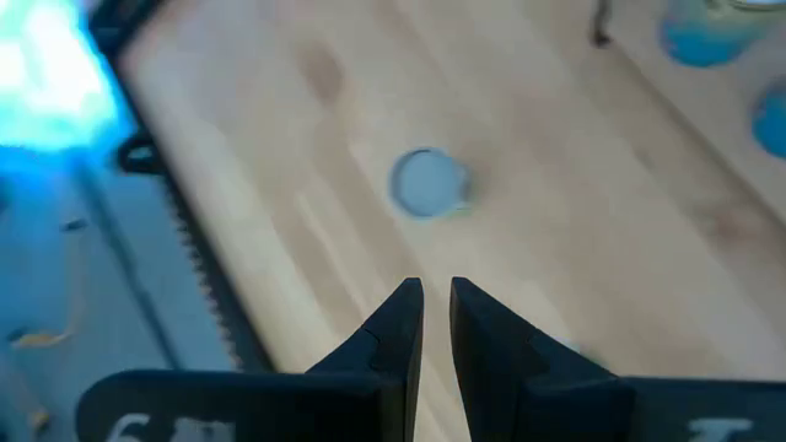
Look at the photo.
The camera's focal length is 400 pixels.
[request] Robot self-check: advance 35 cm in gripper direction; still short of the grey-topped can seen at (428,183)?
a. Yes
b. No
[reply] b.
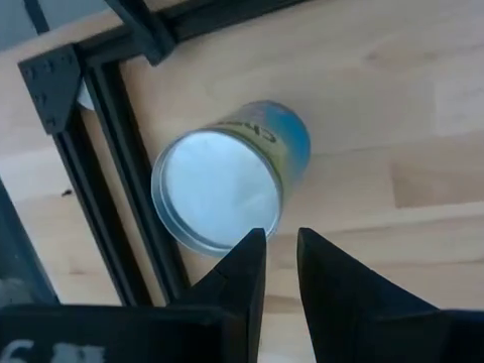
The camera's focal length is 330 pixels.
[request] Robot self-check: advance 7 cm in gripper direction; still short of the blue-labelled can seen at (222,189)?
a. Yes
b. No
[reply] b.
